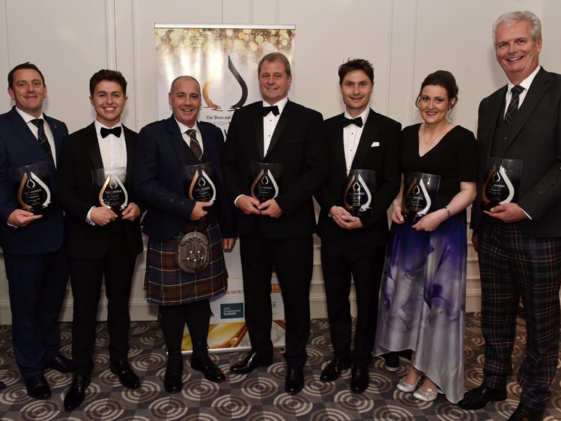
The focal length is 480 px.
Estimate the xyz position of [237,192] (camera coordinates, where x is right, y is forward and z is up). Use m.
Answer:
(-0.26, 2.92, 0.11)

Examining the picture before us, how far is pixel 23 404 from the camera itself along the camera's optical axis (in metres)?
2.82

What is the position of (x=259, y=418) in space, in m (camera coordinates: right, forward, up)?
(-0.12, 2.74, -1.18)

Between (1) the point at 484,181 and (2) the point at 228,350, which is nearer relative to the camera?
(1) the point at 484,181

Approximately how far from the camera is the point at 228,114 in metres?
3.67

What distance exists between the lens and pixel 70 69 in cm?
376

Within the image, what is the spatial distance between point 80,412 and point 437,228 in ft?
7.55

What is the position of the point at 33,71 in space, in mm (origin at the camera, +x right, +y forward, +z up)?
(-1469, 2808, 826)

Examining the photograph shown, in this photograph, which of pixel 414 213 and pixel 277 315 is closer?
pixel 414 213

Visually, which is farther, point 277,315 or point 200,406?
point 277,315

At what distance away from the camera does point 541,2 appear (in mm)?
4239

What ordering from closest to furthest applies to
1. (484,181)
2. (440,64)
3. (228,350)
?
(484,181) → (228,350) → (440,64)

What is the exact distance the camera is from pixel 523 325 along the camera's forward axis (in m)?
4.16

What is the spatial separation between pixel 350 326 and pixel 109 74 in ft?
7.06

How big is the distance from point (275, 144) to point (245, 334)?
4.91 feet

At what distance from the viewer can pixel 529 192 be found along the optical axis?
8.30 ft

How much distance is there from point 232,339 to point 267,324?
47cm

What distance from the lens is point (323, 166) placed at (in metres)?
2.89

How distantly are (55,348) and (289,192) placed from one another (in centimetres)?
195

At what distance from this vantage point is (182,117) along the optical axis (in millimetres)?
2849

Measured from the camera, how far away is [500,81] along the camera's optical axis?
14.1 ft

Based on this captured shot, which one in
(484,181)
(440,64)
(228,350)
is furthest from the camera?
(440,64)

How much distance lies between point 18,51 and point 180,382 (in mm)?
2807
